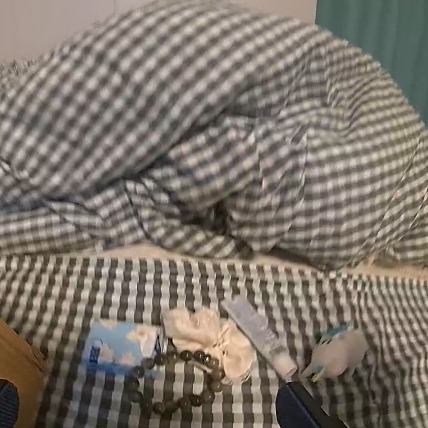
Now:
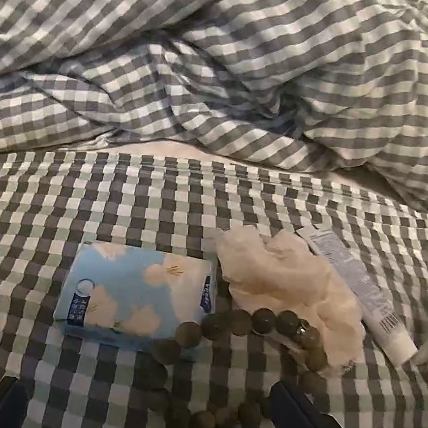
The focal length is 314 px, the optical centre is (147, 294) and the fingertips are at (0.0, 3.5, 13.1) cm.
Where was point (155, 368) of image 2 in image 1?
[133, 381]
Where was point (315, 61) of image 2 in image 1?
[228, 190]
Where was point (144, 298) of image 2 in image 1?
[127, 348]
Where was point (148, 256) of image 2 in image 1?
[129, 326]
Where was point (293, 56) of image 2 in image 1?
[214, 189]
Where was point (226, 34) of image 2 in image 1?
[174, 172]
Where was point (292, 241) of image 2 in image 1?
[204, 313]
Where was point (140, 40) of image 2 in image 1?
[120, 180]
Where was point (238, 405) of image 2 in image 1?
[177, 400]
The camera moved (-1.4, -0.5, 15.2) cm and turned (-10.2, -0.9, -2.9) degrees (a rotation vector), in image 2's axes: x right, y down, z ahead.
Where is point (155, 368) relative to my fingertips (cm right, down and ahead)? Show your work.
Match in image 1: (133, 381)
Lens distortion: too large to triangulate
Estimated depth ≈ 14.5 cm
Right of the camera = (x - centre x) * depth / focal length = (155 - 147) * 14.5 / 314 = 0.4 cm
Down from the camera = (y - centre y) * depth / focal length = (368 - 294) * 14.5 / 314 = 3.4 cm
Offset = (right, down, depth) - fingertips = (0.4, 3.4, 14.5) - (0.0, 3.5, 13.1) = (0.4, -0.1, 1.4) cm
Is that point where the fingertips would close? maybe
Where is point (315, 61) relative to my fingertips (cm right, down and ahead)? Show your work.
Match in image 1: (228, 190)
Lens distortion: too large to triangulate
Estimated depth ≈ 15.0 cm
Right of the camera ≈ 11.8 cm
Down from the camera ≈ -16.2 cm
Offset = (right, down, depth) - fingertips = (11.8, -16.2, 15.0) - (0.0, 3.5, 13.1) = (11.8, -19.7, 1.9) cm
Is that point where the fingertips would close? no
